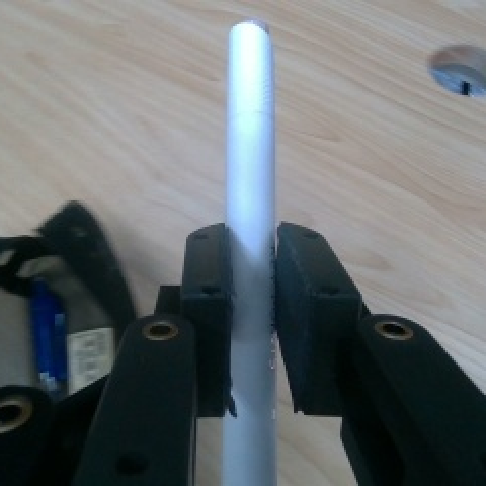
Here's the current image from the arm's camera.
The blue pen at (49, 310) is fixed in place; which horizontal direction should the slim white pen at (252, 428) be shifted to reach it?
=> Left.
Is the blue pen at (49, 310) narrow enough to fit in a gripper that opens to 3.8 centimetres?
=> Yes.
Would getting the slim white pen at (252, 428) to the blue pen at (49, 310) involve moving it closer to the camera or farther from the camera?
=> Farther.
